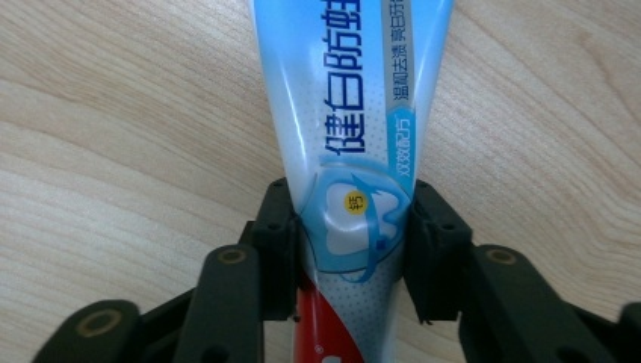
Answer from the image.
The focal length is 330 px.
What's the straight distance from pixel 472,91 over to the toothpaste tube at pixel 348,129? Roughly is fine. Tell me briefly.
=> I get 2 inches.
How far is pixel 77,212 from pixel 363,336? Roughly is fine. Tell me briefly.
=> Just about 4 inches.
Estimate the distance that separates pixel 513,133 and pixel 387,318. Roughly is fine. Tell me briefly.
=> That's roughly 3 inches.
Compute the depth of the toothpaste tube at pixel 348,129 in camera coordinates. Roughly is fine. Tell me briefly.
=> It's about 3 inches away.
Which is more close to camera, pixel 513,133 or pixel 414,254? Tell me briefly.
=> It looks like pixel 414,254 is nearer.
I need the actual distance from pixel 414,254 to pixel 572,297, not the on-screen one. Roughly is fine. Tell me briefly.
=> Estimated: 3 inches.
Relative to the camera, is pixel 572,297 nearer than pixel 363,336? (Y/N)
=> N
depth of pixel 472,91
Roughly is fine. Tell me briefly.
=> I'd estimate 4 inches.
